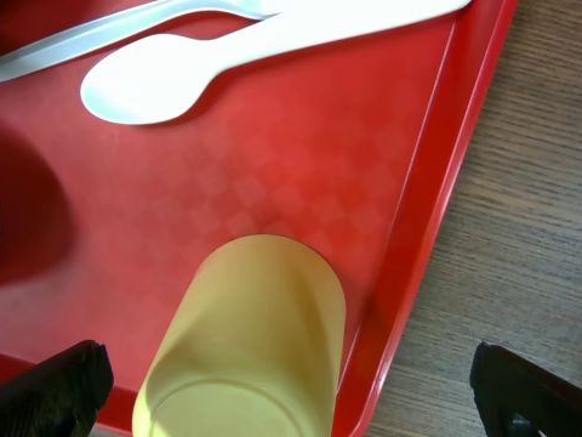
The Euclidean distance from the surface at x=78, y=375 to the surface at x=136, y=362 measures 13 centimetres.
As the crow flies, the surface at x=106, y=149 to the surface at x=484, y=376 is 17 centimetres.
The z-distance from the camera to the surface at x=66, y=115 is 17 centimetres.
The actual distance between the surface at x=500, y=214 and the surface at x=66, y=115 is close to 20 centimetres.
